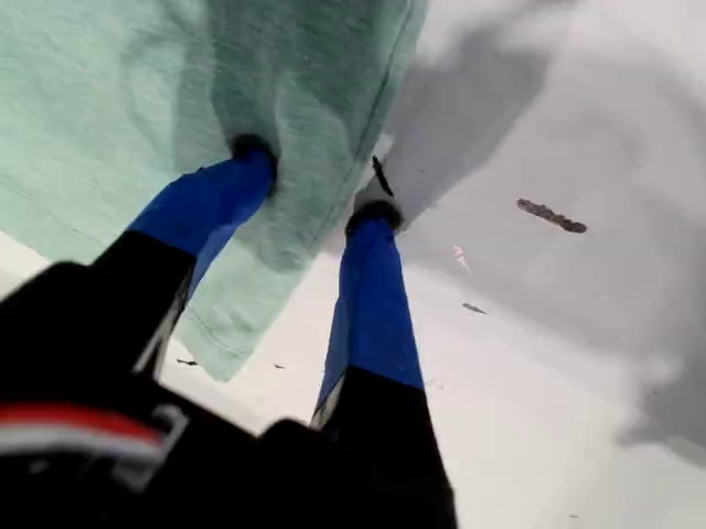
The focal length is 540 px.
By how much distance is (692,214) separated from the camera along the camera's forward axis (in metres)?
0.117

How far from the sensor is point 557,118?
11.4cm

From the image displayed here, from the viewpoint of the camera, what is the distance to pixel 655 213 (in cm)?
12.0

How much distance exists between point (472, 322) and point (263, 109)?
8.4 centimetres

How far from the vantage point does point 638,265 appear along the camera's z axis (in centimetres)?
13.0

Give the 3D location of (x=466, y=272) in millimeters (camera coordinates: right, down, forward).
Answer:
(32, 2, 149)

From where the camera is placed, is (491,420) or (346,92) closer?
(346,92)

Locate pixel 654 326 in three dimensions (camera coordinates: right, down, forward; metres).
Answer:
(0.078, 0.016, 0.140)

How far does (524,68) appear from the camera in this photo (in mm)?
110

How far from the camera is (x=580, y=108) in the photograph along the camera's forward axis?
11.1cm

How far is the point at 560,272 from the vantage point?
138 millimetres

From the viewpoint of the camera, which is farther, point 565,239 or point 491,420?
point 491,420

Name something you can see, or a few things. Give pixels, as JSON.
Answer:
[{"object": "knit cloth", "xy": [134, 89]}]

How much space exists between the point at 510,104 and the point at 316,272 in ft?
0.274

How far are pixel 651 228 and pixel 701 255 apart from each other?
0.043ft

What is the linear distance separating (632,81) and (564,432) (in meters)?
0.113

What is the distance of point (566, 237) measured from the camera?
131mm
